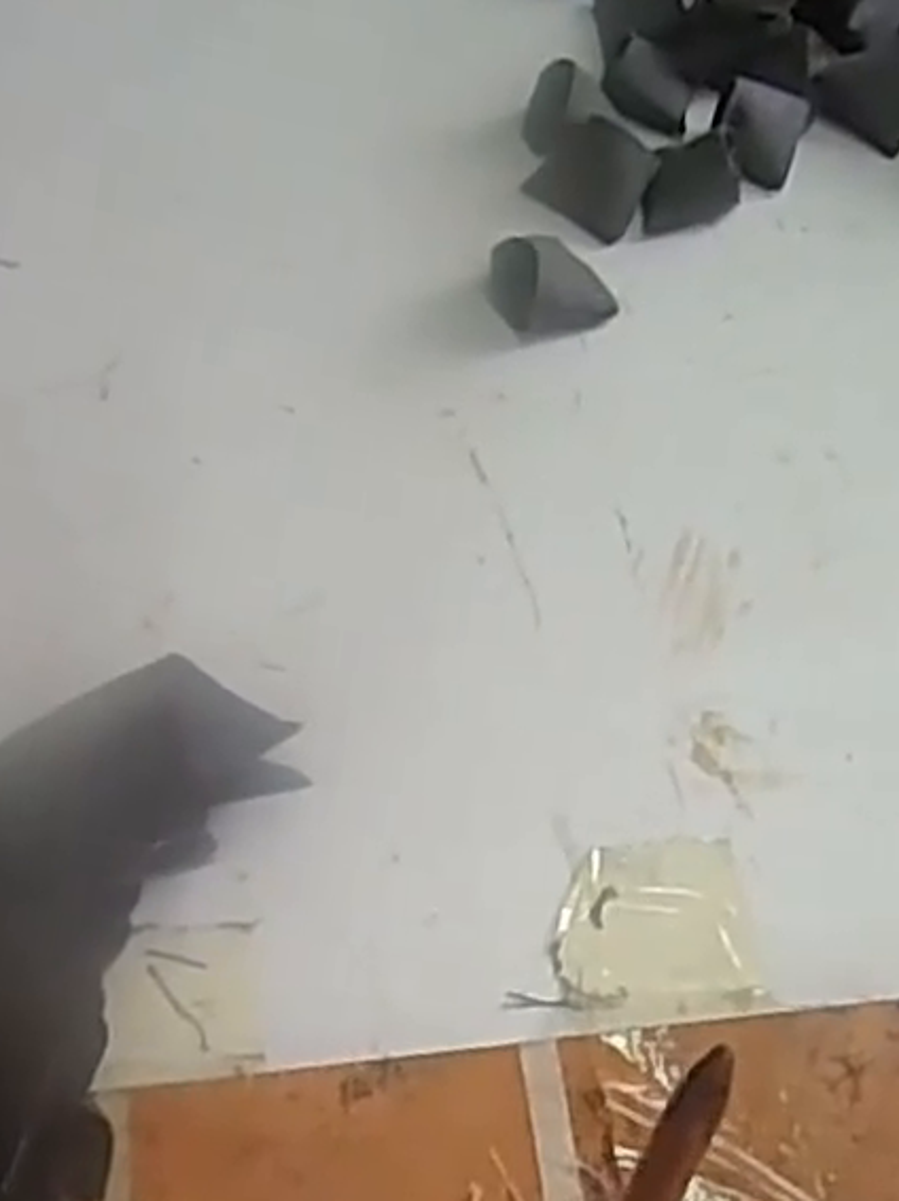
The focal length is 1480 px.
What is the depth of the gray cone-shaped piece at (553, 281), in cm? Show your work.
Opposite edges: (489, 298), (616, 299)
Physical size ≈ 4.4 cm
Size in the image = √((616 − 489)² + (299 − 298)²) = 127 px
Distance from the camera = focal length × physical size / size in the image = 1480 × 4.4 / 127 = 51.3 cm
